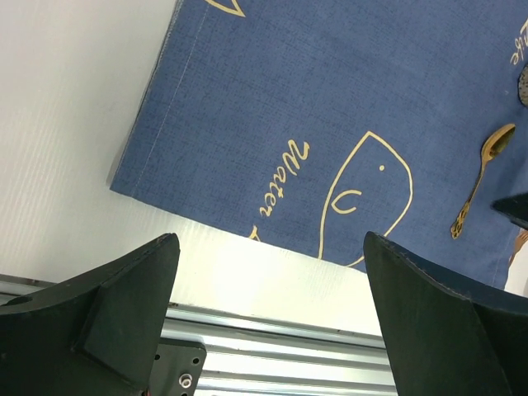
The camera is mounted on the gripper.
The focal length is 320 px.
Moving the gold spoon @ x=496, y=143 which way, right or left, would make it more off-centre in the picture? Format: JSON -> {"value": "right"}
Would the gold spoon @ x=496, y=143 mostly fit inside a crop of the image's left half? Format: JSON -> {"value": "no"}
